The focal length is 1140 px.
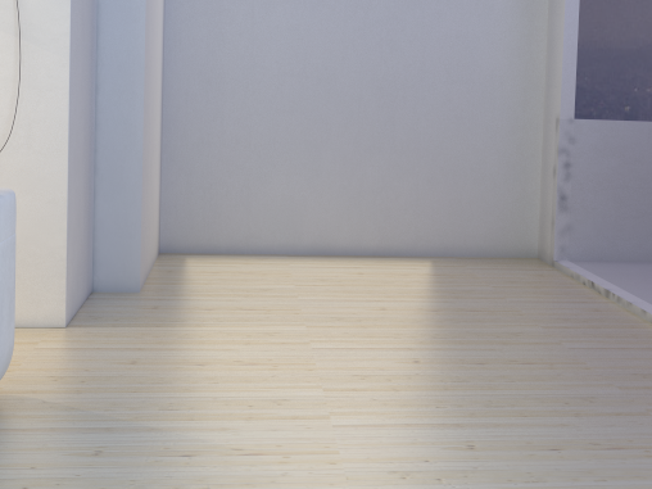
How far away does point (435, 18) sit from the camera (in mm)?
5985

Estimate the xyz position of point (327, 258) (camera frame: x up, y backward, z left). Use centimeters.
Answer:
(-7, -598, -1)

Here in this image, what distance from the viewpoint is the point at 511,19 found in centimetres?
601

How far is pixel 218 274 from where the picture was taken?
17.7ft

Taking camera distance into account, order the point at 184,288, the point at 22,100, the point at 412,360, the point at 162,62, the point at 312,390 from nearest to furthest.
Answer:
the point at 312,390, the point at 412,360, the point at 22,100, the point at 184,288, the point at 162,62

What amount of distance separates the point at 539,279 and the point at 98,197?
6.92 ft

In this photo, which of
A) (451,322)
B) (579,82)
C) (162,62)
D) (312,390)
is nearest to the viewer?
(312,390)

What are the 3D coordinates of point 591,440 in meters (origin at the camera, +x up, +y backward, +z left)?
(-0.50, -2.91, -0.68)

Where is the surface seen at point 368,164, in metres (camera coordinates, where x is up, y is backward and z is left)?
(0.42, -6.07, -0.23)

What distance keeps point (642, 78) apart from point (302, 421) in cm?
690

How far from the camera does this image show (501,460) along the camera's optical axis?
2.75 meters

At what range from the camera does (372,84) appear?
237 inches

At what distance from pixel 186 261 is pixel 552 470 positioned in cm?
337

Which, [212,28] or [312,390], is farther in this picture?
[212,28]

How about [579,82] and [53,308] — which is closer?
[53,308]

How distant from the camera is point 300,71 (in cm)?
597

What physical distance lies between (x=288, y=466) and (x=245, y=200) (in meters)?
3.45

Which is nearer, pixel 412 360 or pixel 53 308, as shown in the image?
pixel 412 360

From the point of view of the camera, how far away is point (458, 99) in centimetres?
605

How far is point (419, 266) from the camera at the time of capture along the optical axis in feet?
19.0

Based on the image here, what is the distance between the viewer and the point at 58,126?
4065 mm

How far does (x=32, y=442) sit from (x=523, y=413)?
128cm

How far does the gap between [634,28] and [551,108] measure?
144 inches
